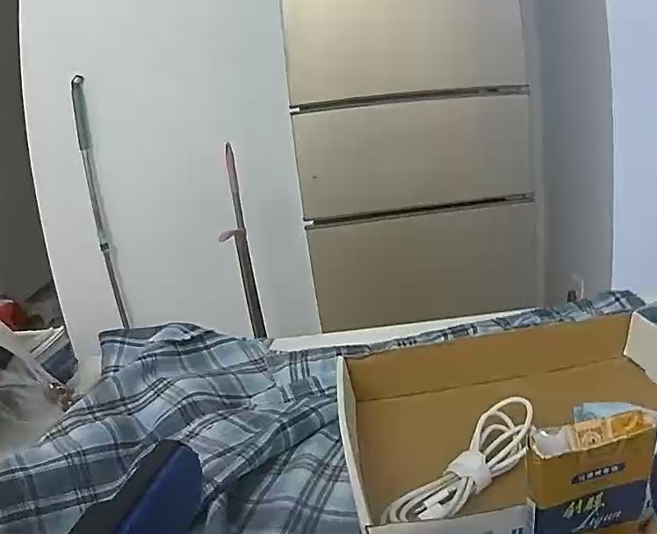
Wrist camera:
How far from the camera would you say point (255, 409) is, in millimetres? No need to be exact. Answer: 399mm
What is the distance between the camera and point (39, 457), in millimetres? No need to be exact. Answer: 292mm
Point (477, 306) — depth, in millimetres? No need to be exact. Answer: 1218mm
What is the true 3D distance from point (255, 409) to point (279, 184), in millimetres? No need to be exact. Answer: 1305mm
